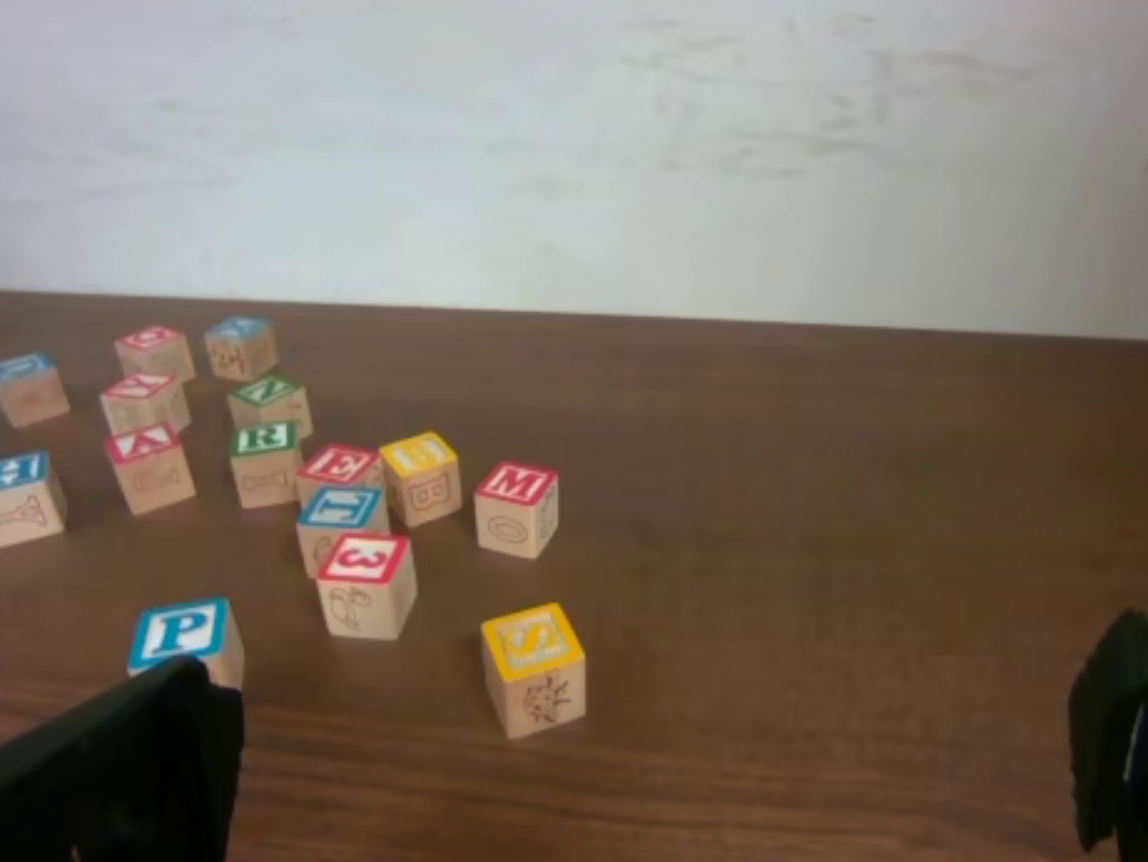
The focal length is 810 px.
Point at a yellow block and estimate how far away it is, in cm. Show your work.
Pixel: (529, 636)
Edge pixels: (494, 653), (570, 630)
Size in the image = √((570 − 494)² + (653 − 630)²) = 79 px
True size ≈ 2.9 cm
Distance = focal length × true size ÷ size in the image = 810 × 2.9 ÷ 79 = 29.7 cm
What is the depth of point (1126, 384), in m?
0.553
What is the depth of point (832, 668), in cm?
32.4
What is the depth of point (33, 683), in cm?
30.9
